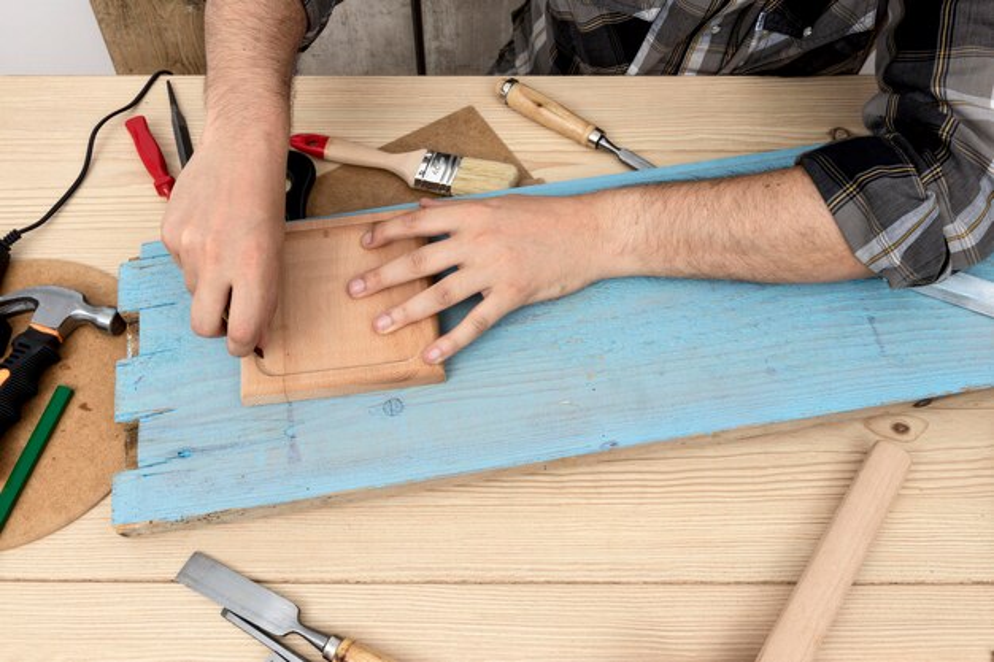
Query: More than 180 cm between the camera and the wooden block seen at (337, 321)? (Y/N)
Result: N
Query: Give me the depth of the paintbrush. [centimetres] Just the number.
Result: 98.2
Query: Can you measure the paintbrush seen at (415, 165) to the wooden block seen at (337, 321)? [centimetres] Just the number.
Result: 18.6
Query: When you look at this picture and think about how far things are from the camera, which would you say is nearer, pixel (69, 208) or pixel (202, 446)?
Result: pixel (202, 446)
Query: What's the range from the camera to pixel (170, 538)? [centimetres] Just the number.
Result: 82.8
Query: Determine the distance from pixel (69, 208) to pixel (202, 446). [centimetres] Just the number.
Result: 28.5
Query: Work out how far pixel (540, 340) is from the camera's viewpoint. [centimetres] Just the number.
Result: 89.1
